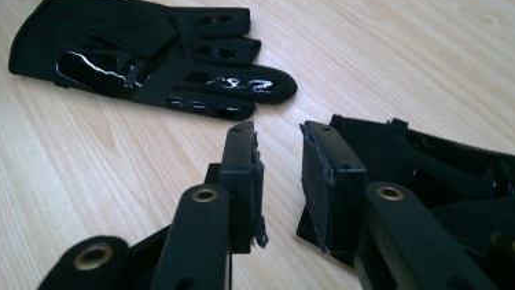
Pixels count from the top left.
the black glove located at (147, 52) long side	20 centimeters.
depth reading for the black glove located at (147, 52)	23 centimeters.
